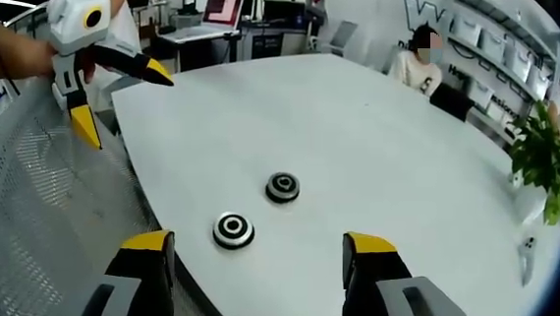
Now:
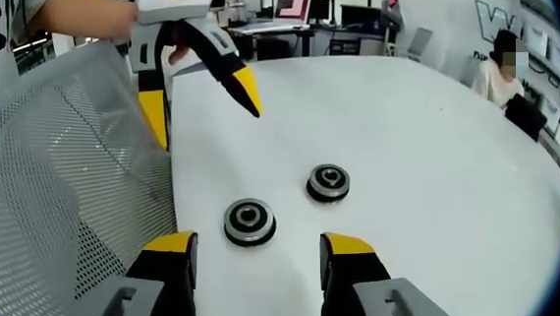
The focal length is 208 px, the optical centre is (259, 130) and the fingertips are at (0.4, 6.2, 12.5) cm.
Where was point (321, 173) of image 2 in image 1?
[277, 181]
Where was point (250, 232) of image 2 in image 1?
[236, 238]
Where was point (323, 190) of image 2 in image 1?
[280, 194]
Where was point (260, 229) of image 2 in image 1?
[243, 235]
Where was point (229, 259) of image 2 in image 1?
[221, 261]
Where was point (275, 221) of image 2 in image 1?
[253, 227]
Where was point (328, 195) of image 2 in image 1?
[284, 197]
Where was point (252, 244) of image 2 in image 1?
[239, 247]
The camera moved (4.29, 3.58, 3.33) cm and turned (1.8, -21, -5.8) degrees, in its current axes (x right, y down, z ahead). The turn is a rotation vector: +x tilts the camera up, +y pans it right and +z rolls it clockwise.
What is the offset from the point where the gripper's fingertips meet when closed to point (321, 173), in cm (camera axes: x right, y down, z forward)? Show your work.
Same point in image 1: (277, 181)
Lens distortion: too large to triangulate
Depth by eye ≈ 19.7 cm
Right of the camera ≈ 6.2 cm
Down from the camera ≈ 4.3 cm
Offset = (right, down, depth) - fingertips = (6.2, 4.3, 19.7) - (0.4, 6.2, 12.5) = (5.8, -1.9, 7.2) cm
Would closing now pinch that exact spot? no
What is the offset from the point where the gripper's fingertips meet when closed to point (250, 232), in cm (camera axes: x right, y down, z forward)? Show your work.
Same point in image 1: (236, 238)
Lens distortion: large, but it has little effect on this depth
Without the rotation = (236, 238) rotated by (-1.8, 21, 5.8) degrees = (302, 249)
Shift in x = 302 - 250 = 52 px
Pixels from centre = 302 - 259 = 43 px
Depth = (focal length × move right - pixels from centre × move ahead) / shift = (208 × 4.29 - 43 × 3.33) / 52 = (892.32 - 143.19) / 52 = 749.13 / 52 = 14.4 cm
Right of the camera ≈ -0.7 cm
Down from the camera ≈ 7.7 cm
Offset = (right, down, depth) - fingertips = (-0.7, 7.7, 14.4) - (0.4, 6.2, 12.5) = (-1.1, 1.5, 1.9) cm
Would closing now pinch that exact spot? no
